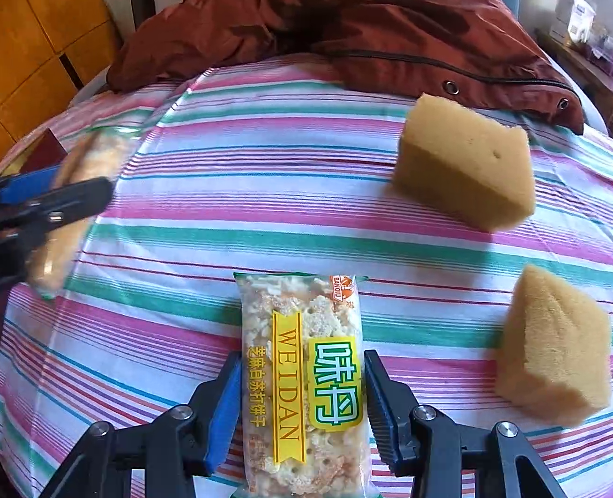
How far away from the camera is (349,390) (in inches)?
3.75

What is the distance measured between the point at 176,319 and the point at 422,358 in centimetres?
12.5

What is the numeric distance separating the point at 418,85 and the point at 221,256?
220 millimetres

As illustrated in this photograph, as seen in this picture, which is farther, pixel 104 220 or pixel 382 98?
pixel 382 98

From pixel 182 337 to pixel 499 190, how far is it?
0.579 ft

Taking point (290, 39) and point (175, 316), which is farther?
point (290, 39)

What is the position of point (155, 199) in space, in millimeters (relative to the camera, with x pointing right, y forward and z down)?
(-108, 186, -38)

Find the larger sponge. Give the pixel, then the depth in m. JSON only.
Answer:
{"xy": [467, 164], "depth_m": 0.121}

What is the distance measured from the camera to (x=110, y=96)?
35.1cm

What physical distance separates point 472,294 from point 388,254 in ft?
0.167

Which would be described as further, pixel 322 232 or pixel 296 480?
pixel 322 232

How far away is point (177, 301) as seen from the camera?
143mm

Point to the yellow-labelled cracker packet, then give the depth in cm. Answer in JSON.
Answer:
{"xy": [303, 389], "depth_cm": 9.6}

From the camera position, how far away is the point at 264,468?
0.082 m

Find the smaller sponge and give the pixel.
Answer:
[556, 342]

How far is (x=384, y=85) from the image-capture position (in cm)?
22.3

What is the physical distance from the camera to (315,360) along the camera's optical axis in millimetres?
102

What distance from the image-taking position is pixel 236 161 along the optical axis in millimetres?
197

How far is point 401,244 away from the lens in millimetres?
151

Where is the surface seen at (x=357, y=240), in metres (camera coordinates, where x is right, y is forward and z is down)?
(0.027, 0.155, -0.005)
